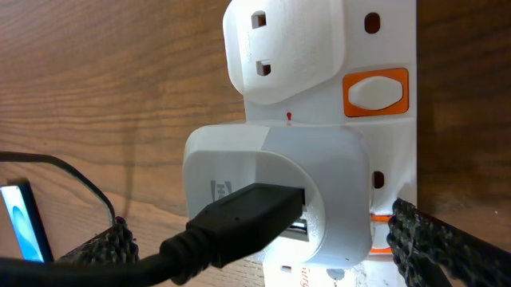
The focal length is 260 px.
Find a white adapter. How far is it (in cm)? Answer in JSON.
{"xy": [322, 60], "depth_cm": 9.0}
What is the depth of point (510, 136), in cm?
9.2
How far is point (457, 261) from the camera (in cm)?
6.3
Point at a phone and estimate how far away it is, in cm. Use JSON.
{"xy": [17, 191], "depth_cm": 31.1}
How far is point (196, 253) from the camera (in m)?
0.047
